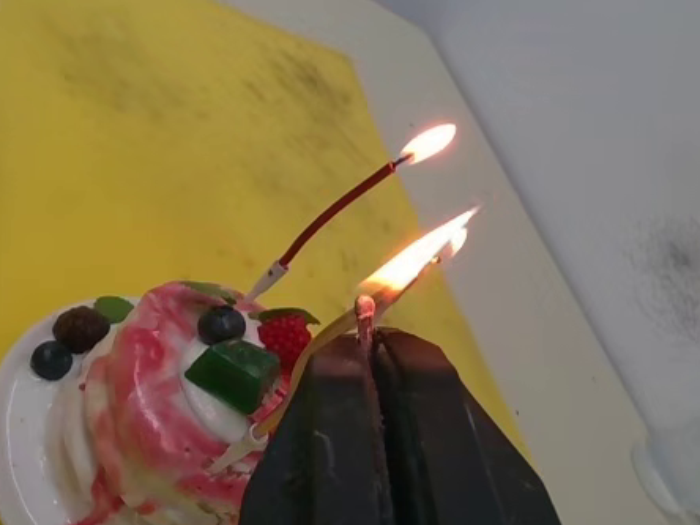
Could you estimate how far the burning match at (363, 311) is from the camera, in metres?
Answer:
0.107 m
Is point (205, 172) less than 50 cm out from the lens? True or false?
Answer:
true
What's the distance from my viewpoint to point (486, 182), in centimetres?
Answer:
70.9 cm
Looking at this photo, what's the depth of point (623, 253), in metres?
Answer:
0.670 m
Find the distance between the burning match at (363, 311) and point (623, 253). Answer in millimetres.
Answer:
633 mm
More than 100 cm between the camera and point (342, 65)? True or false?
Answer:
false
